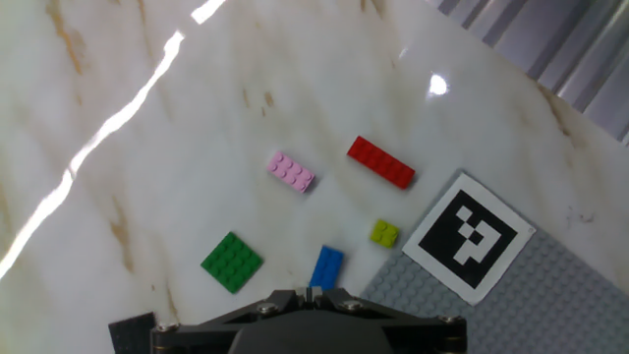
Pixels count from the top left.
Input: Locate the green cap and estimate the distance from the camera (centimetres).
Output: No green cap visible.
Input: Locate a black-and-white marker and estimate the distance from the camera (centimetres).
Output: <468, 237>, 31.7cm
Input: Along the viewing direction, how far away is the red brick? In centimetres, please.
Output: 31.4cm.
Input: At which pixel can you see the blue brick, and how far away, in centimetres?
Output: <326, 267>, 31.3cm
